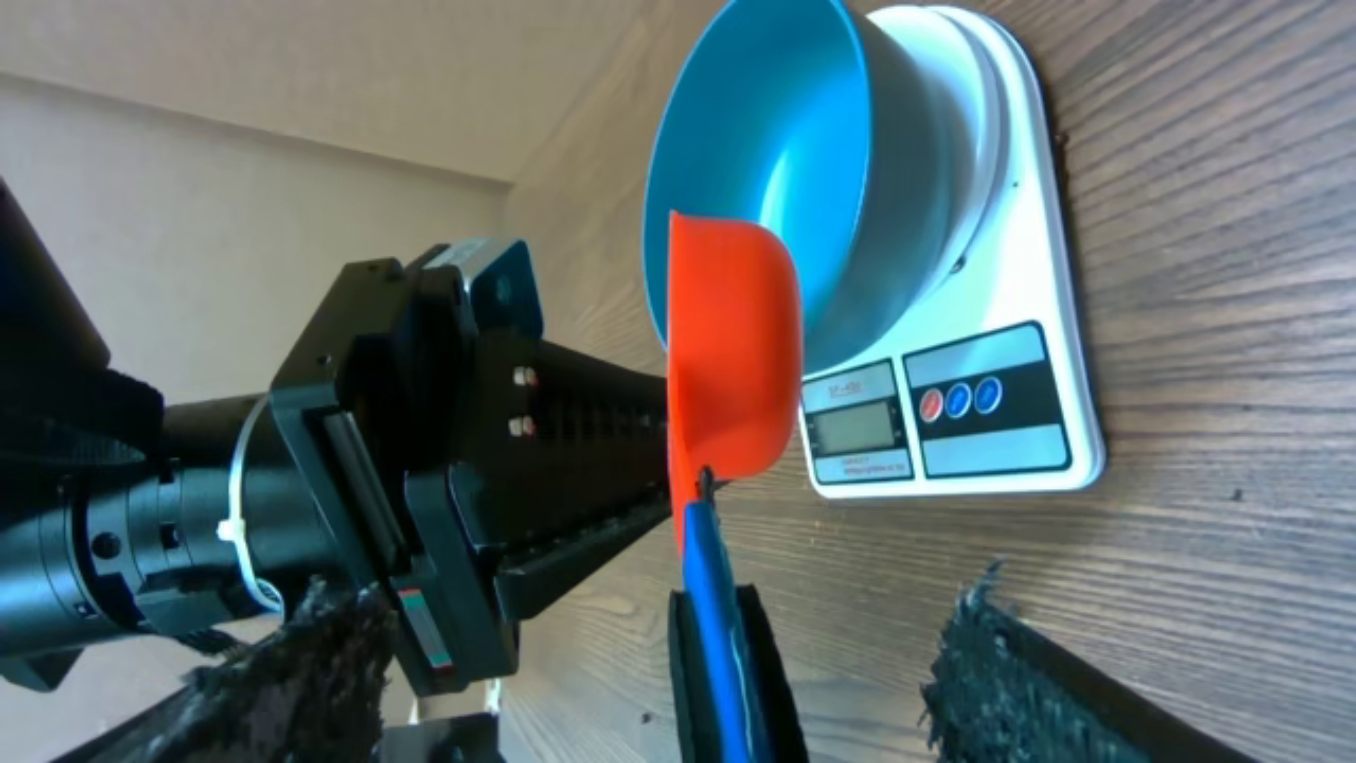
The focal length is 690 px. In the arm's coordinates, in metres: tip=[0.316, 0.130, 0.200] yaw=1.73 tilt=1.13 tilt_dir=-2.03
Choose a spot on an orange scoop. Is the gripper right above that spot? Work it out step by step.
Orange scoop: at (732, 272)
Spot straight below the gripper: (1303, 546)
Error right in the image ≈ -0.026 m
Error up in the image ≈ 0.061 m
Image right, in the arm's axes = (cos(yaw), sin(yaw)) = (cos(1.73), sin(1.73)) = (-0.159, 0.987)
Image up, in the arm's axes = (-sin(yaw), cos(yaw)) = (-0.987, -0.159)
Move = error right × image right + error up × image up = -0.026 × (-0.159, 0.987) + 0.061 × (-0.987, -0.159) = (-0.056, -0.035) m
New position = tip + move = (0.316, 0.130) + (-0.056, -0.035) = (0.260, 0.095) m
Distance to move = √((-0.056)² + (-0.035)²) = 0.066 m
Lined up (within 0.02 m)? 0.066 ≥ 0.02, so no
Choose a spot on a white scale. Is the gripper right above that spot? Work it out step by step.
White scale: at (954, 414)
Spot straight below the gripper: (1303, 546)
Error right in the image ≈ -0.104 m
Error up in the image ≈ 0.044 m
Image right, in the arm's axes = (cos(yaw), sin(yaw)) = (cos(1.73), sin(1.73)) = (-0.159, 0.987)
Image up, in the arm's axes = (-sin(yaw), cos(yaw)) = (-0.987, -0.159)
Move = error right × image right + error up × image up = -0.104 × (-0.159, 0.987) + 0.044 × (-0.987, -0.159) = (-0.027, -0.110) m
New position = tip + move = (0.316, 0.130) + (-0.027, -0.110) = (0.289, 0.020) m
Distance to move = √((-0.027)² + (-0.110)²) = 0.113 m
Lined up (within 0.02 m)? 0.113 ≥ 0.02, so no
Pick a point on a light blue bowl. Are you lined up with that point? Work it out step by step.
Light blue bowl: at (801, 136)
Spot straight below the gripper: (1303, 546)
Error right in the image ≈ -0.161 m
Error up in the image ≈ 0.183 m
Image right, in the arm's axes = (cos(yaw), sin(yaw)) = (cos(1.73), sin(1.73)) = (-0.159, 0.987)
Image up, in the arm's axes = (-sin(yaw), cos(yaw)) = (-0.987, -0.159)
Move = error right × image right + error up × image up = -0.161 × (-0.159, 0.987) + 0.183 × (-0.987, -0.159) = (-0.155, -0.188) m
New position = tip + move = (0.316, 0.130) + (-0.155, -0.188) = (0.161, -0.058) m
Distance to move = √((-0.155)² + (-0.188)²) = 0.244 m
Lined up (within 0.02 m)? 0.244 ≥ 0.02, so no
